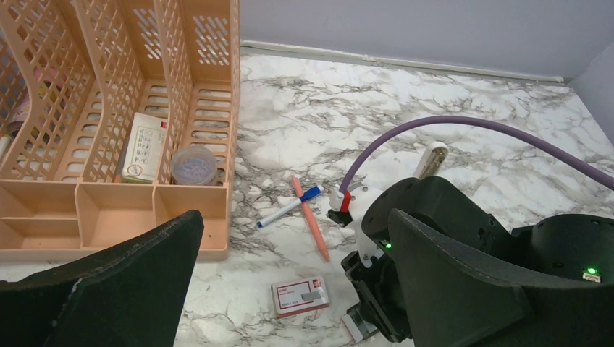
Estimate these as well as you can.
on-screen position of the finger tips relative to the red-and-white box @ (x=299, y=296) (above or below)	above
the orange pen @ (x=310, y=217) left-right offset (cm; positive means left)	-0.9
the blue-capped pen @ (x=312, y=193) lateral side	right
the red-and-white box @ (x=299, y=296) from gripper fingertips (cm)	27.7
